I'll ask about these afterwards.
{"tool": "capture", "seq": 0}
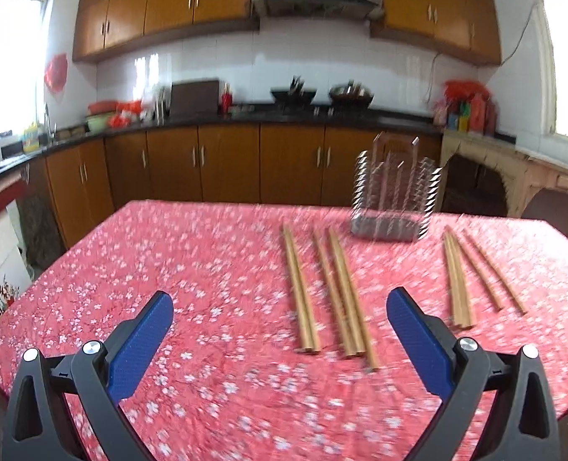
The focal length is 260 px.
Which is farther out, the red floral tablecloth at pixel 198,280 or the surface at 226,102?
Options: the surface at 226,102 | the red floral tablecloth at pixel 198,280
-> the surface at 226,102
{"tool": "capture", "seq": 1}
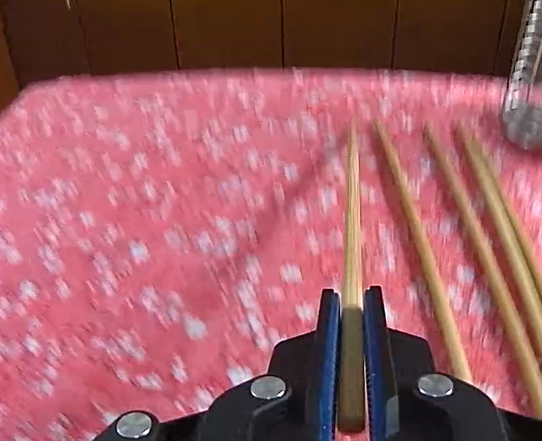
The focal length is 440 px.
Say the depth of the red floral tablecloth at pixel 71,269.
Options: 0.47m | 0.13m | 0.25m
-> 0.25m
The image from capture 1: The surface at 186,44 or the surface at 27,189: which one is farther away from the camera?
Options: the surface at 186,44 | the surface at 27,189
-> the surface at 186,44
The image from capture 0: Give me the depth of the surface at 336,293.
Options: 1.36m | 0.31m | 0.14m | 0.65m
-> 0.31m
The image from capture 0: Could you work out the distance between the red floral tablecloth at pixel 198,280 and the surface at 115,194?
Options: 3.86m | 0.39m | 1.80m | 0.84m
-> 1.80m
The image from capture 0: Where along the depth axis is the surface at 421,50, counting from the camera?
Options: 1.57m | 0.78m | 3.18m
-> 1.57m
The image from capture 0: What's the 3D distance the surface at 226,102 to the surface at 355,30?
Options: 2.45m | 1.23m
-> 1.23m
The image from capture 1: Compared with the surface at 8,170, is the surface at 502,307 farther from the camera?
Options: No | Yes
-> No
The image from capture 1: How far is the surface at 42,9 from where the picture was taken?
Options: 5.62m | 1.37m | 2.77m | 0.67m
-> 1.37m
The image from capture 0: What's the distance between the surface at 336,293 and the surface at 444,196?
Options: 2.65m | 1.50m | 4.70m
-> 1.50m
